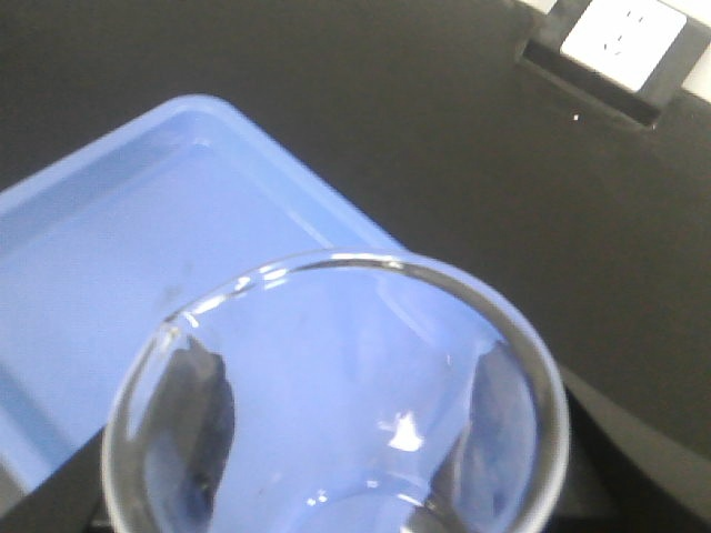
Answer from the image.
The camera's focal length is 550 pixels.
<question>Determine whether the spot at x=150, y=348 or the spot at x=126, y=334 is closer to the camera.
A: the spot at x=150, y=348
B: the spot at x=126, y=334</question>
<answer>A</answer>
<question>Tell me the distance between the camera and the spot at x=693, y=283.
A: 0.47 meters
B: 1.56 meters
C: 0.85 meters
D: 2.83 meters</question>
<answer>A</answer>
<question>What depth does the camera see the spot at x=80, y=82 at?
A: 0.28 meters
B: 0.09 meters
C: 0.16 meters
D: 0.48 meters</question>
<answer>D</answer>
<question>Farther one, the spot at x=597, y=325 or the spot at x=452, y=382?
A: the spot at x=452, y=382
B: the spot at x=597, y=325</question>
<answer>B</answer>
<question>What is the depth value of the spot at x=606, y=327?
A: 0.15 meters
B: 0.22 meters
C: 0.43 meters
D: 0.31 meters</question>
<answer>C</answer>
